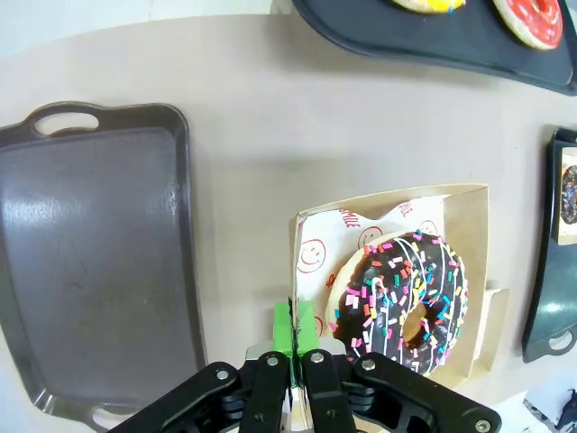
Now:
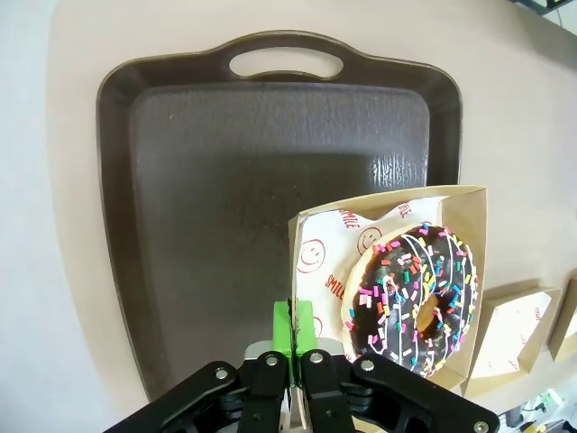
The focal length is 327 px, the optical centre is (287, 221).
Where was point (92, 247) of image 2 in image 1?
out of view
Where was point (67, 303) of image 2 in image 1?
out of view
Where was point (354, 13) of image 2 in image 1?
[118, 72]
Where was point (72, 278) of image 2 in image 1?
out of view
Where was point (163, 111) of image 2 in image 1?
[9, 162]
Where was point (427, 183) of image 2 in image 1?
[177, 203]
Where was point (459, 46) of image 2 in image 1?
[212, 76]
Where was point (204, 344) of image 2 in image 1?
[43, 328]
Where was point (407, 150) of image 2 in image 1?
[156, 176]
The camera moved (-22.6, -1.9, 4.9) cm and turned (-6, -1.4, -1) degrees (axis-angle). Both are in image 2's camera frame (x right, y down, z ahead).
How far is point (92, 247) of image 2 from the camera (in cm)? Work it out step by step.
Match in image 1: out of view, so can't triangulate
Estimated depth ~ 25.4 cm
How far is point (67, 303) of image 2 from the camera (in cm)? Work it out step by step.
Match in image 1: out of view, so can't triangulate
Estimated depth ~ 26.5 cm
